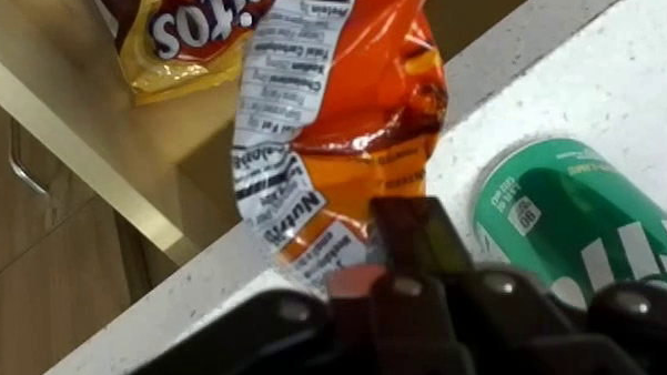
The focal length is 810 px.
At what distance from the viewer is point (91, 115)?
36.1 cm

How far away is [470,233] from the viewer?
1.062 feet

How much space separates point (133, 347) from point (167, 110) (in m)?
0.141

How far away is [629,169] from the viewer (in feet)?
1.131

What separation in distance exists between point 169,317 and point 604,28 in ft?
0.655

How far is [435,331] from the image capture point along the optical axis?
0.115 meters

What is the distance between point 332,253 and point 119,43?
0.247 m

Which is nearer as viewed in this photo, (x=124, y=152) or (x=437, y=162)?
(x=437, y=162)

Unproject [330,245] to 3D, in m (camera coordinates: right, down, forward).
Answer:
(-0.001, 0.012, 0.175)

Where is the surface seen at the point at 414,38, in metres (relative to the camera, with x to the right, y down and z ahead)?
(0.016, -0.031, 0.169)

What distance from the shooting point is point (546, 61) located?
12.05 inches

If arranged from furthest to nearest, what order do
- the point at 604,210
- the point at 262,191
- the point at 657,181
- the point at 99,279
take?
the point at 99,279
the point at 657,181
the point at 604,210
the point at 262,191

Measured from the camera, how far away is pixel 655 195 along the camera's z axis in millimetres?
358

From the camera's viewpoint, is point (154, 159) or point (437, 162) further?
point (154, 159)

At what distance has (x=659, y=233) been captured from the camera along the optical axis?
0.276m

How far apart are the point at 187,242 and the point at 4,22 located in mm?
127

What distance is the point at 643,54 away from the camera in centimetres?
31.7

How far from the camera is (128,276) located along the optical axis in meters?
0.414

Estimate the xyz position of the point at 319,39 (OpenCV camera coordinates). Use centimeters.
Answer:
(-0.3, -3.0, 16.6)

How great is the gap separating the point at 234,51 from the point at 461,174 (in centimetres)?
14.4

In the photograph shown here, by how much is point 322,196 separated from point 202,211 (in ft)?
0.850

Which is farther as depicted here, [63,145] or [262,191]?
[63,145]

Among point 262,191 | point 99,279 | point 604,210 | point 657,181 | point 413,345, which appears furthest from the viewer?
point 99,279
